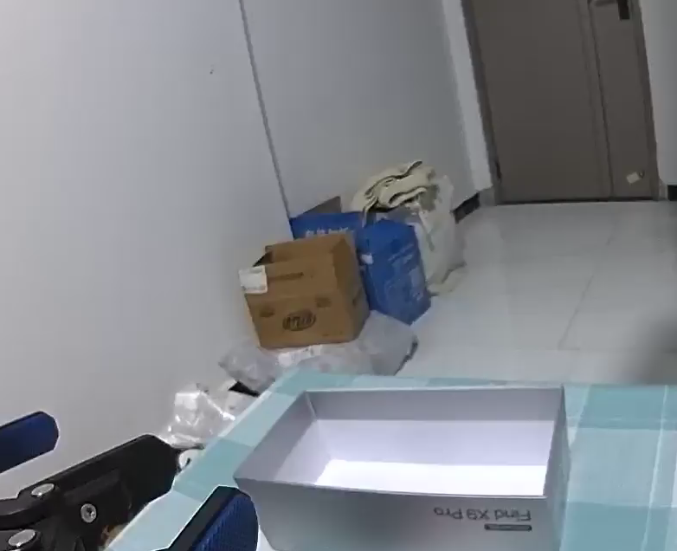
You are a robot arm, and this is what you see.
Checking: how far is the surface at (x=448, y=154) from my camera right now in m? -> Approx. 2.41 m.
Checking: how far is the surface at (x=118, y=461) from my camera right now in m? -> Approx. 0.14 m.
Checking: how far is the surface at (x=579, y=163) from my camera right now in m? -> Approx. 2.33 m.
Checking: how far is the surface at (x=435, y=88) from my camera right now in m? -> Approx. 2.30 m.
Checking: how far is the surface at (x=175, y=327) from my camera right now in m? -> Approx. 1.23 m.
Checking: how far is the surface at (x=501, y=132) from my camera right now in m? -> Approx. 2.50 m.
